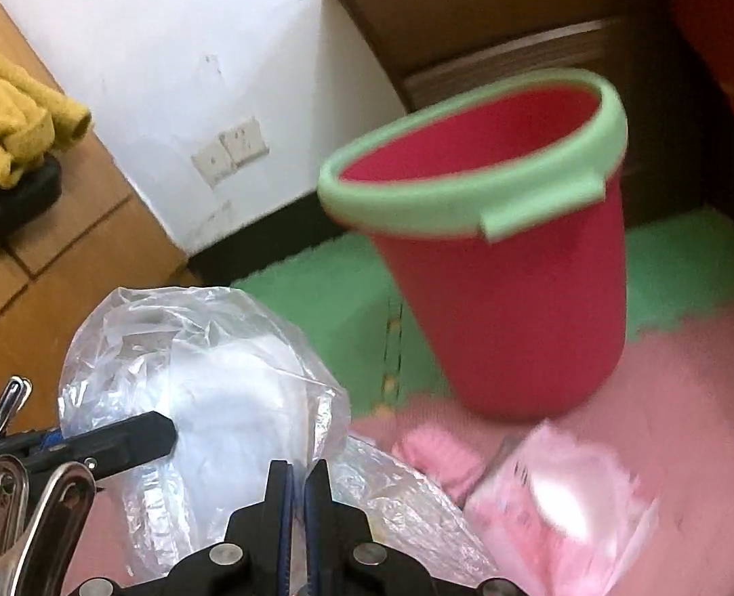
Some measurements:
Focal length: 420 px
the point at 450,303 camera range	11 in
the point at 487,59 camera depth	16 in
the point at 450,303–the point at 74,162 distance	35 in
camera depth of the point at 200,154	34 in
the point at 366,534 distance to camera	3 in
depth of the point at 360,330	24 in
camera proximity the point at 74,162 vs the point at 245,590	The point at 245,590
